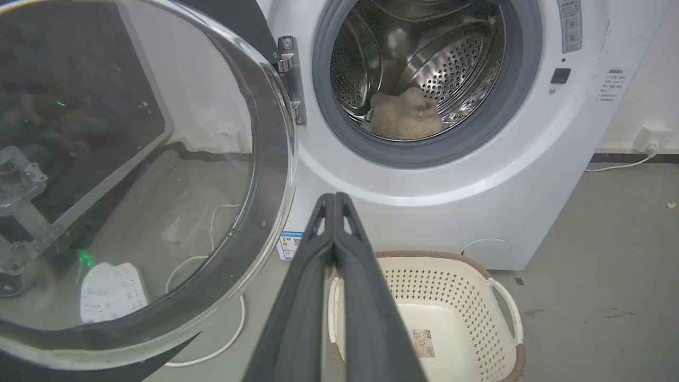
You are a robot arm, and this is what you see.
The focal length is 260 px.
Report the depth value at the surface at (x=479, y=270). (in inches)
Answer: Depth: 19.5 in.
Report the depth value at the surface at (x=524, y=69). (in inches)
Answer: Depth: 14.8 in.
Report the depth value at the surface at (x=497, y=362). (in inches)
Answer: Depth: 16.5 in.
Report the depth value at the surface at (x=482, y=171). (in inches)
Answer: Depth: 19.1 in.
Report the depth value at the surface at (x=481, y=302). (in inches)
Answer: Depth: 19.5 in.
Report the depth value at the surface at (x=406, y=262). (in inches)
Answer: Depth: 21.5 in.
